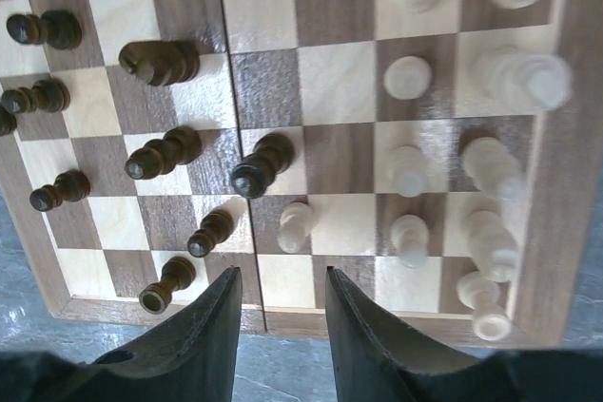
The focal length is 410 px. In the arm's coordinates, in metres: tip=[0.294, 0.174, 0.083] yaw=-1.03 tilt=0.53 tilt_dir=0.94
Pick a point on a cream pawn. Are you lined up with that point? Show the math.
Cream pawn: at (296, 227)
Where the gripper would land: (299, 242)
Offset right in the image ~ -0.002 m
Offset up in the image ~ 0.006 m
Image right, in the arm's axes = (cos(yaw), sin(yaw)) = (cos(-1.03), sin(-1.03)) = (0.515, -0.857)
Image up, in the arm's axes = (-sin(yaw), cos(yaw)) = (0.857, 0.515)
Move = offset right * image right + offset up * image up = -0.002 * (0.515, -0.857) + 0.006 * (0.857, 0.515) = (0.004, 0.005) m
Goal = tip + move = (0.294, 0.174) + (0.004, 0.005) = (0.298, 0.179) m
Distance to move = sqrt(0.004**2 + 0.005**2) = 0.006 m
Lined up (within 0.02 m)? 0.006 < 0.02, so yes
